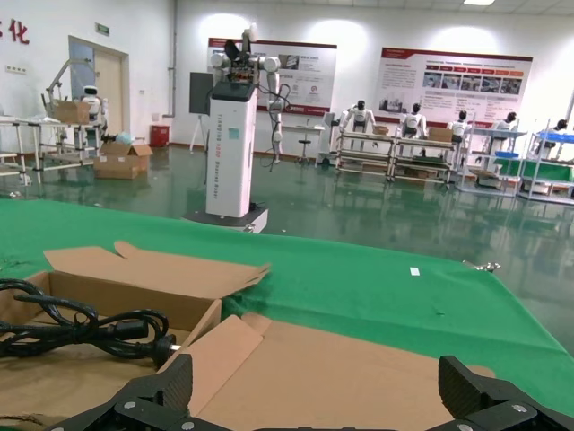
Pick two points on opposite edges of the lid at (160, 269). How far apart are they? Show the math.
Real size ≈ 31.1 cm
Edges: (45, 251), (252, 284)
Size in the image = √((252 − 45)² + (284 − 251)²) = 210 px
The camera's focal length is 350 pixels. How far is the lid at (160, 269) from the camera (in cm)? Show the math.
Depth = focal length × real size ÷ size in the image = 350 × 31.1 ÷ 210 = 51.8 cm
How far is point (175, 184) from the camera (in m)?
4.749
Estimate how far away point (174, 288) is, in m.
0.463
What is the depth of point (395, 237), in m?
3.357
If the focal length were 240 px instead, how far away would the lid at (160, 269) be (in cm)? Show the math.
Depth = focal length × real size ÷ size in the image = 240 × 31.1 ÷ 210 = 35.5 cm
